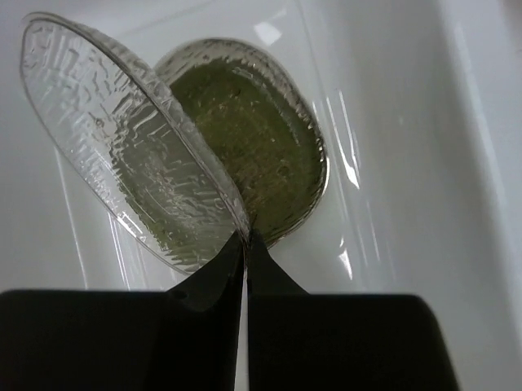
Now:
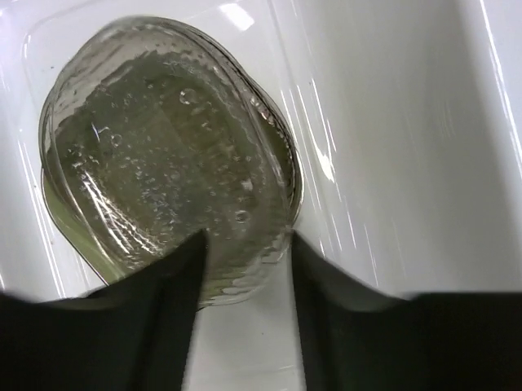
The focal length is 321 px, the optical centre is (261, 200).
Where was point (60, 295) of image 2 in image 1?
[119, 263]
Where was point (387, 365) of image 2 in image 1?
on the gripper
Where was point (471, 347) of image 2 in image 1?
on the gripper
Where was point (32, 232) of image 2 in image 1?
[100, 210]
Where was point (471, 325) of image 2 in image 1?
on the gripper
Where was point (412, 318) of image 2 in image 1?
on the gripper
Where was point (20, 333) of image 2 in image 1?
on the gripper
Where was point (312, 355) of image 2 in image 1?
on the gripper
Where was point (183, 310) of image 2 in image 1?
on the gripper
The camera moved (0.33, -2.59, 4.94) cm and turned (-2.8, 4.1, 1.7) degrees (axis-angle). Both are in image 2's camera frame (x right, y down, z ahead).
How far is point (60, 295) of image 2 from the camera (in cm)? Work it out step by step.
Match in image 1: (119, 263)
Lens distortion: small
Without the rotation = (119, 263) rotated by (2.8, -4.1, -1.7) degrees = (94, 253)
Shift in y = 253 − 295 = -42 px
Pixels from centre = 253 − 200 = 53 px
Depth = (focal length × move down − pixels from centre × move ahead) ÷ shift = (321 × (-2.59) − 53 × 4.94) ÷ (-42) = (-831.39 − 261.82) ÷ (-42) = -1093.21 ÷ (-42) = 26.0 cm
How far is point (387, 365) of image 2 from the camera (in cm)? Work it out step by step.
Match in image 1: it moves with the camera, so can't triangulate
Estimated depth ≈ 4.3 cm
